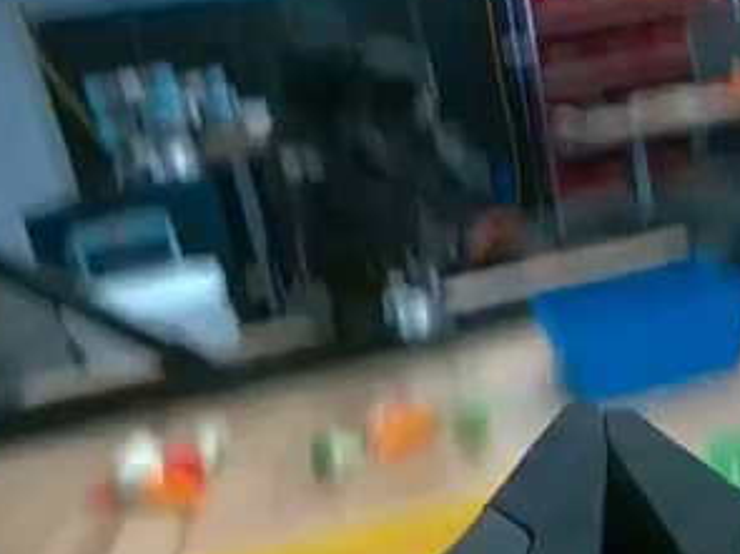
[INFO] real distance the point at (x=578, y=492) to the point at (x=149, y=181): 3.0 m.
[INFO] camera-to-point at (x=470, y=517) distance: 0.4 m.
[INFO] farther of the point at (x=31, y=1) and the point at (x=149, y=181): The point at (x=31, y=1).
